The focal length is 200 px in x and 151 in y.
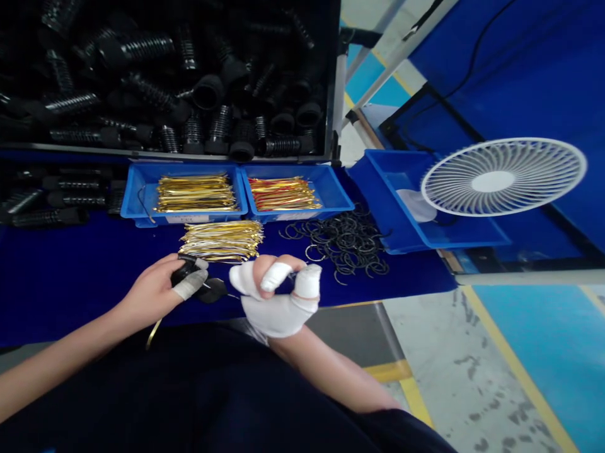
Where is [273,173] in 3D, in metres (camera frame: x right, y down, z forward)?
(-0.061, -0.150, 0.425)

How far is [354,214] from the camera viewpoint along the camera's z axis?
0.489 meters

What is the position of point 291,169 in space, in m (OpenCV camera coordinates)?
(-0.025, -0.163, 0.436)

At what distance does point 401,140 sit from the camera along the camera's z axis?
0.679 m

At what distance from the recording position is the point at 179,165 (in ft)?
1.037

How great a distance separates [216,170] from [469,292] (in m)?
2.502

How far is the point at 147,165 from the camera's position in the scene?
0.291m

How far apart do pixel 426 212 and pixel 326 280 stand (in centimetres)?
31.6

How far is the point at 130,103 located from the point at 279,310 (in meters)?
0.412

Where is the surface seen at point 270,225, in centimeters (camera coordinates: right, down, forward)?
(-6.2, -0.2, 39.5)

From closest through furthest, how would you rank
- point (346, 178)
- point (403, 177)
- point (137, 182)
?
point (137, 182), point (346, 178), point (403, 177)

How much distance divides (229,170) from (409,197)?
416 mm

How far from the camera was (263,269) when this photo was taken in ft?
0.682

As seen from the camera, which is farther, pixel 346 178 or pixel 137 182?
pixel 346 178

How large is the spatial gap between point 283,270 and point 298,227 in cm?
22.4

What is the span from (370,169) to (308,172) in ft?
0.435

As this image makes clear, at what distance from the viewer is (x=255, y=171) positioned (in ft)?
1.304

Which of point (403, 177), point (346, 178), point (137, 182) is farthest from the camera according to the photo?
point (403, 177)

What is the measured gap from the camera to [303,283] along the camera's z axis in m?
0.198

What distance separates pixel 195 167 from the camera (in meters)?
0.334

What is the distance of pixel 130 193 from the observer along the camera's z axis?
25.2cm

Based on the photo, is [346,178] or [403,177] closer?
[346,178]
